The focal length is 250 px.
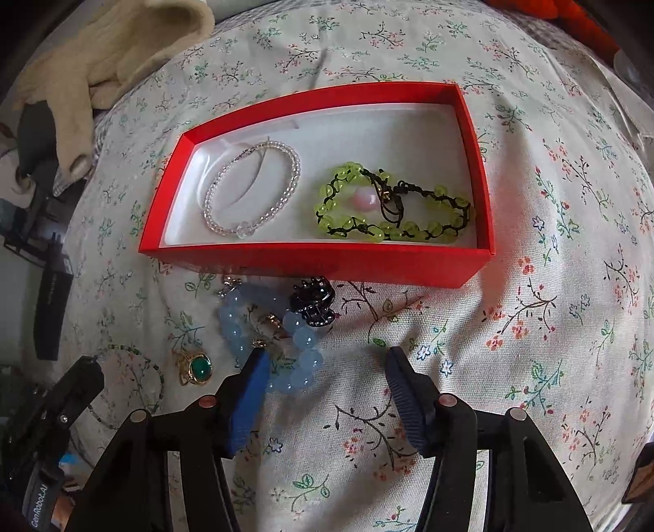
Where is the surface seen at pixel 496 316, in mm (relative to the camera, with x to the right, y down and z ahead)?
(86, 14, 108)

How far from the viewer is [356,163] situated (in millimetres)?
110

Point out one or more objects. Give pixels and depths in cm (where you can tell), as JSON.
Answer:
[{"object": "blue bead bracelet", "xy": [270, 327]}, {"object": "red box", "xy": [310, 262]}, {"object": "green-stone pendant", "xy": [195, 367], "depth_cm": 15.5}, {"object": "lime-green bead bracelet", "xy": [393, 204]}, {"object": "clear bead bracelet", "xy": [253, 190]}]

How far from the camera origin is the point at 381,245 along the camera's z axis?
0.08 meters

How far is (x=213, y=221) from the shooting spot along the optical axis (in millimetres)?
132

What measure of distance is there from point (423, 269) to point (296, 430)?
10.3 cm

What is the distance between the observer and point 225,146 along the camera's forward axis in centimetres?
14.2

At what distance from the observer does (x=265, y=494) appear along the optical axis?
0.348 ft

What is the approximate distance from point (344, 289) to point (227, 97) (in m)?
0.30

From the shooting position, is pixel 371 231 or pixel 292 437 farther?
pixel 292 437

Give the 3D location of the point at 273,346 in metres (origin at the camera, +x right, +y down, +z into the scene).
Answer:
(-0.031, 0.033, 0.139)

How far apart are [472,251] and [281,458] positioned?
0.438 ft

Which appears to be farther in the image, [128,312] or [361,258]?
[128,312]

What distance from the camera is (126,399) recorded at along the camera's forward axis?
165 millimetres

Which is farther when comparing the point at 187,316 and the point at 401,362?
the point at 187,316

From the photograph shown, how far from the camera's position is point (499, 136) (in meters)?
0.13

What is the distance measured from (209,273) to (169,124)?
27.0 cm

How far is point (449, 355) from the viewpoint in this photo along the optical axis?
116mm
